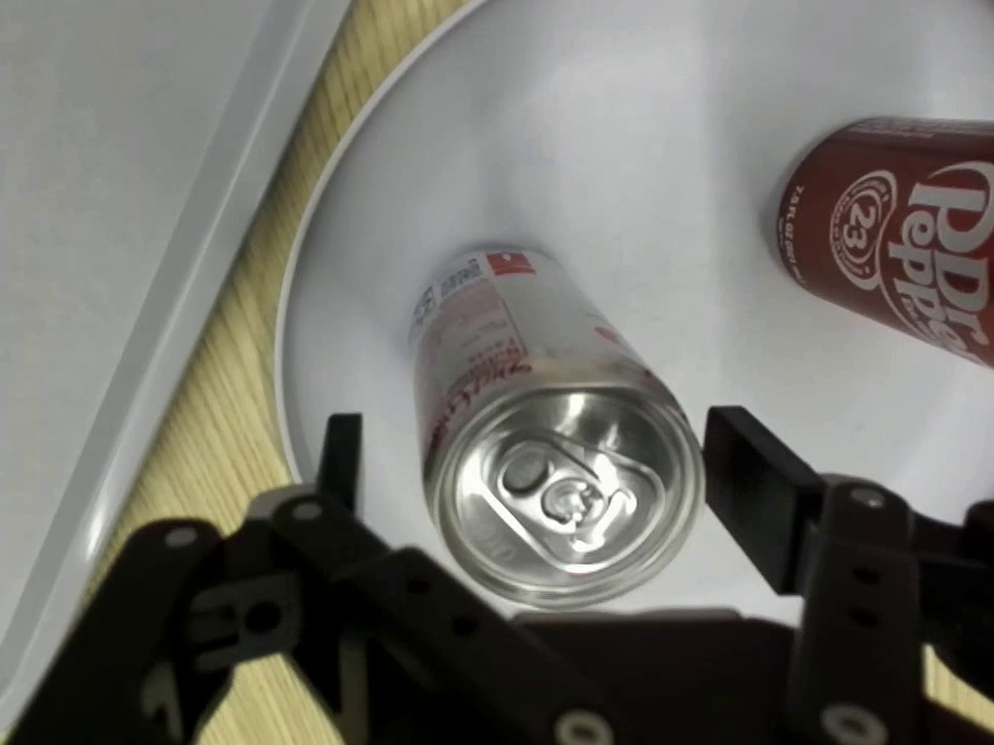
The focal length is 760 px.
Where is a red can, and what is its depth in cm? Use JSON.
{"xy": [916, 247], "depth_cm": 17.8}
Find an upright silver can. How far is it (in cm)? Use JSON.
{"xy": [554, 424], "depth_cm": 14.6}
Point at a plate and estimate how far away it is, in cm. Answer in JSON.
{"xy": [606, 125], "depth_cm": 22.5}
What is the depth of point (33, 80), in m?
0.212
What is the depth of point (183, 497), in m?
0.267
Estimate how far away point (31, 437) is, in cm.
25.2
